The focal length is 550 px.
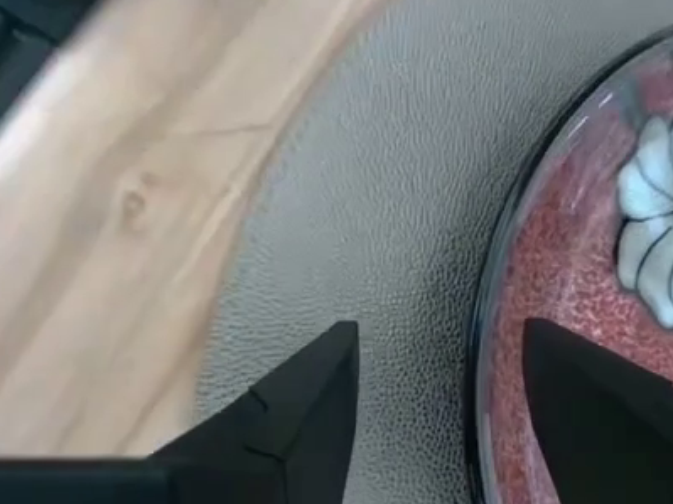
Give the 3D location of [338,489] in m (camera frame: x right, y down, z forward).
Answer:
(0.000, 0.037, 0.084)

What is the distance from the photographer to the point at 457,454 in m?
0.141

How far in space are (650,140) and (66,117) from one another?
15.5cm

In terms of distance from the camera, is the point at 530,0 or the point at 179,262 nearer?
the point at 179,262

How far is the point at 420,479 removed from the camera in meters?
0.139

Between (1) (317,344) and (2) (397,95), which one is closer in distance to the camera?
(1) (317,344)

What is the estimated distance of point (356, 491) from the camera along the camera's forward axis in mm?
136

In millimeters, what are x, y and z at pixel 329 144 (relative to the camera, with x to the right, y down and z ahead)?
(-1, -29, 145)

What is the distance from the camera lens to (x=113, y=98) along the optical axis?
0.450 ft

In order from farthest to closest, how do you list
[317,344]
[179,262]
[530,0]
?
[530,0] > [179,262] > [317,344]

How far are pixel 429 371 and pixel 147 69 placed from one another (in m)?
0.105

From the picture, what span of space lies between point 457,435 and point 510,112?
0.092 meters

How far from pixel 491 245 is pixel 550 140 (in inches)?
1.27

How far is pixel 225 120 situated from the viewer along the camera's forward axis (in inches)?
5.55

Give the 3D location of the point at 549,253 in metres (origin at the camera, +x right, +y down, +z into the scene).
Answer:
(0.056, 0.000, 0.140)

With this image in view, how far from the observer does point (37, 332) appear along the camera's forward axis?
12.9 cm

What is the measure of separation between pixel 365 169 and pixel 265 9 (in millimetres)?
50

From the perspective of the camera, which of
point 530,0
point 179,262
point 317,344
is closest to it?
point 317,344

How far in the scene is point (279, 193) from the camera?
141 mm

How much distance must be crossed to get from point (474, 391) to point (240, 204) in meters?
0.074

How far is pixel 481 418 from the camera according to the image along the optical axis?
13.0 cm

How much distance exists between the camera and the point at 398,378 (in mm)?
141
